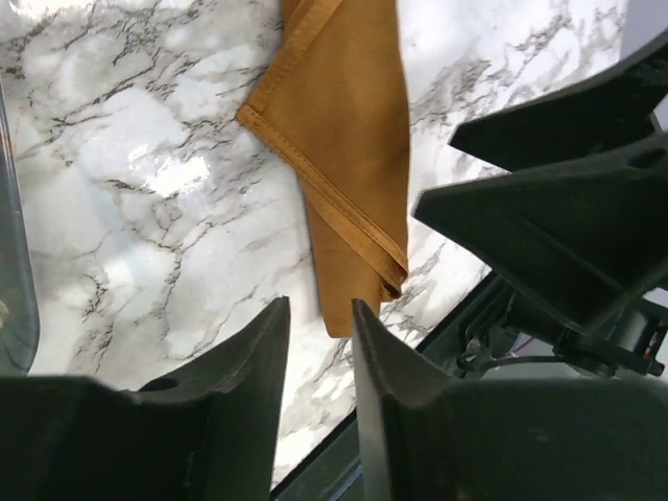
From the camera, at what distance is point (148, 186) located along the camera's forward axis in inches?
6.95

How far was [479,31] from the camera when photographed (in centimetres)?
29.9

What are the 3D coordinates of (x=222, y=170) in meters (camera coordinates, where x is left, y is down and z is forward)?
(0.055, -0.041, 0.198)

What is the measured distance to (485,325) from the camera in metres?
0.442

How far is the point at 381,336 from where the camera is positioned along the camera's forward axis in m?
0.104

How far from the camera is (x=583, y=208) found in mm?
138

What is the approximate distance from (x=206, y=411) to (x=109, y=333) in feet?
0.494

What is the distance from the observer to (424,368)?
8.3 cm

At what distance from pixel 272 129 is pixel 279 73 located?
2.6 centimetres

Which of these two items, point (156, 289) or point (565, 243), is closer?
point (565, 243)

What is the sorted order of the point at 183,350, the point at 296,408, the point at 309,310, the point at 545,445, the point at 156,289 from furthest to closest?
the point at 296,408 > the point at 309,310 > the point at 183,350 > the point at 156,289 > the point at 545,445

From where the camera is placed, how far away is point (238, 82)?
0.189m

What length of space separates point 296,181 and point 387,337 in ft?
0.475

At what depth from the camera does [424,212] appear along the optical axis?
16.7 centimetres

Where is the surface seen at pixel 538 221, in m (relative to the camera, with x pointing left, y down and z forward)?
(-0.073, -0.012, 0.148)

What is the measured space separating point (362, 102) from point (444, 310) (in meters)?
0.248

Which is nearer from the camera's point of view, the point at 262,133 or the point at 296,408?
the point at 262,133

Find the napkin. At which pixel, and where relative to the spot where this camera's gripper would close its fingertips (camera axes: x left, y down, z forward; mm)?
[350,137], offset (-13, -78, 55)
